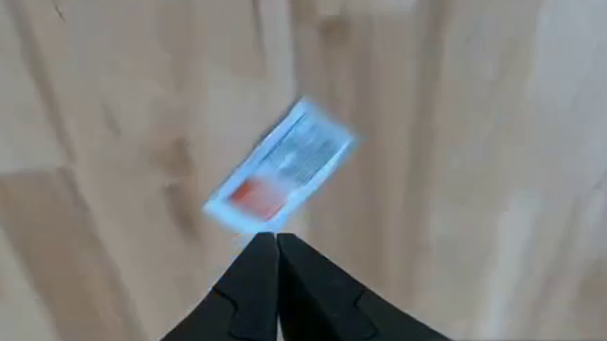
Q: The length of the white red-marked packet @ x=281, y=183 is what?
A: End to end, the white red-marked packet @ x=281, y=183 spans about 6.5 cm.
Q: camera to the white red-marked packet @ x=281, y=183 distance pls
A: The white red-marked packet @ x=281, y=183 appears at a camera distance of 18.5 cm.
